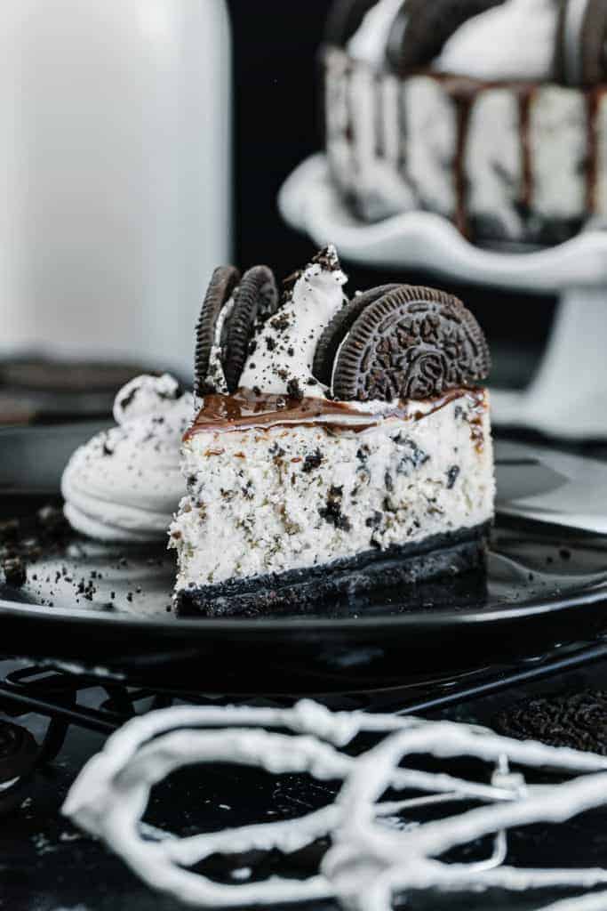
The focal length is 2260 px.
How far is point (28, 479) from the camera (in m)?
0.74
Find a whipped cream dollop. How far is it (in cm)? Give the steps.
Position in the image: (131, 464)
Endpoints: (98, 537), (172, 377)
Apparent span = sqrt((172 - 98)^2 + (537 - 377)^2) = 176 px
True span: about 5.4 cm
Depth = focal length * true span / apparent span = 2260 * 5.4 / 176 = 69.3 cm
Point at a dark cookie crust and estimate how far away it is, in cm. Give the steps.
Position in the image: (339, 577)
Endpoints: (179, 610), (484, 547)
Apparent span = sqrt((484 - 179)^2 + (610 - 547)^2) = 311 px
True span: about 9.0 cm
Depth = focal length * true span / apparent span = 2260 * 9.0 / 311 = 65.4 cm
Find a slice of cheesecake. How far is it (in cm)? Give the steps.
Position in the image: (339, 455)
Endpoints: (203, 611), (462, 305)
Apparent span = sqrt((462 - 203)^2 + (611 - 305)^2) = 401 px
True span: about 11.6 cm
Depth = focal length * true span / apparent span = 2260 * 11.6 / 401 = 65.4 cm
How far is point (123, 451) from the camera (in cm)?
69.7
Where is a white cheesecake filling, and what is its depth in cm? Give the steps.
Position in the image: (331, 492)
Endpoints: (172, 525), (491, 456)
Apparent span = sqrt((491 - 172)^2 + (525 - 456)^2) = 326 px
True span: about 9.4 cm
Depth = focal length * true span / apparent span = 2260 * 9.4 / 326 = 65.2 cm
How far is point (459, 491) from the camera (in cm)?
68.4
